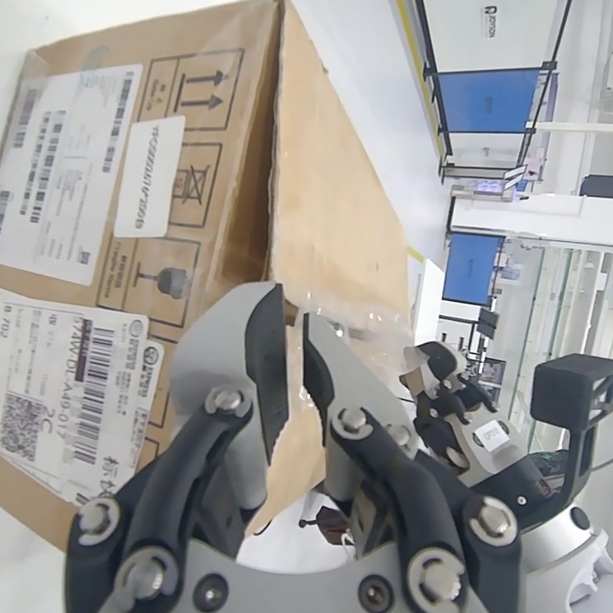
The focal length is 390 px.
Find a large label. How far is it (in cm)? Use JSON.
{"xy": [58, 384], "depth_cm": 16.8}
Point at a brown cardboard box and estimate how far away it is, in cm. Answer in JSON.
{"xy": [274, 188], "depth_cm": 14.3}
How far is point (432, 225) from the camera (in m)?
5.497
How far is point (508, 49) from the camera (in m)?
3.152
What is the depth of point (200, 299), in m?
0.143
